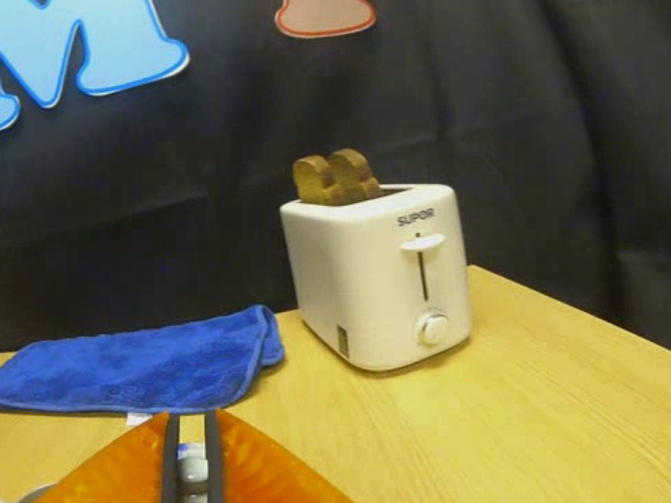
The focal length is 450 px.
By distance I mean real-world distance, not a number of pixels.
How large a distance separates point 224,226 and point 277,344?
215mm

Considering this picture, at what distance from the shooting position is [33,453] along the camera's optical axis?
10.47 inches

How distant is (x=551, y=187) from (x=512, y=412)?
0.411 m

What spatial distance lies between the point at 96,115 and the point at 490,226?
1.960 feet

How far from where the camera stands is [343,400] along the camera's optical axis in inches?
13.64

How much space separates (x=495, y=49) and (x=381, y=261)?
1.508 feet

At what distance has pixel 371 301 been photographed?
14.25 inches

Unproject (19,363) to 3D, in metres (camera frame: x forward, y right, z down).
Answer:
(0.414, -0.369, 0.166)

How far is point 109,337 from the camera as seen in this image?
47.9 centimetres

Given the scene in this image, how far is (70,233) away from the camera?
0.508 m

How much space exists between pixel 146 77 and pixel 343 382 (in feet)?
1.591

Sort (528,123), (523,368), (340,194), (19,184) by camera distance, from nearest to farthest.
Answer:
(523,368), (340,194), (19,184), (528,123)

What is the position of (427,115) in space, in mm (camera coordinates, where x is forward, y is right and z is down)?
(642, 155, -229)

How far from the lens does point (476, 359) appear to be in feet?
1.219

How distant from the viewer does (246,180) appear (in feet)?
1.871

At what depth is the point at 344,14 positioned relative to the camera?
0.583 m

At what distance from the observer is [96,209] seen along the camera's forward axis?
1.679ft

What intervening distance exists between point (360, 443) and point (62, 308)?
1.568ft

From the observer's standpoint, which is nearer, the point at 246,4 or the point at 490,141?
the point at 246,4

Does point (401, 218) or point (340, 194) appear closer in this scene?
point (401, 218)

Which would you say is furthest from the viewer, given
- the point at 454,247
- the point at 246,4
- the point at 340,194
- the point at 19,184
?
the point at 246,4

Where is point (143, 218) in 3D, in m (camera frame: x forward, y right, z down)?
(0.534, -0.251, -0.049)
